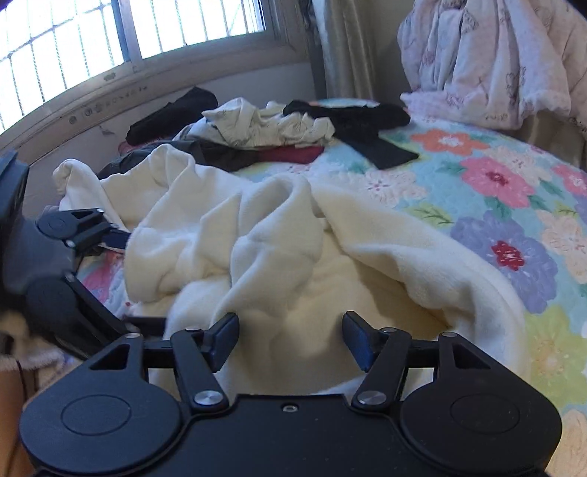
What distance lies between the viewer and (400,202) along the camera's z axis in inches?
14.87

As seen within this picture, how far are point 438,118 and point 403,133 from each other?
200 millimetres

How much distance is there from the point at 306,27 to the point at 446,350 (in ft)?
5.08

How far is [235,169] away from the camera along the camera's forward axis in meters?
0.55

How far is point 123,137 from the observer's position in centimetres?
90.3

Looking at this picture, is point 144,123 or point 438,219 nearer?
point 438,219

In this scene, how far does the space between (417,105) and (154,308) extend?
871 mm

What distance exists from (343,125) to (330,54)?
76.6 centimetres

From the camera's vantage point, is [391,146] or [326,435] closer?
[326,435]

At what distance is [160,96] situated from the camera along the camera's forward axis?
92.6 centimetres

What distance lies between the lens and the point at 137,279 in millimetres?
201

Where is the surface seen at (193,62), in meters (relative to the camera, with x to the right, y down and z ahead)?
(-0.416, -0.753, 0.942)

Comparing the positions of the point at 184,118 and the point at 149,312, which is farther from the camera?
the point at 184,118

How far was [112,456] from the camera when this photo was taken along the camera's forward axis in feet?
0.10

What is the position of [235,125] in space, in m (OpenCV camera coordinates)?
(-0.122, -0.243, 0.548)

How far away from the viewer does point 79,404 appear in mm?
41

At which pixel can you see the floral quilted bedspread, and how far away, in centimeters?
(498, 176), 40.0 centimeters

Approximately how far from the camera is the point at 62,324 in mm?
125
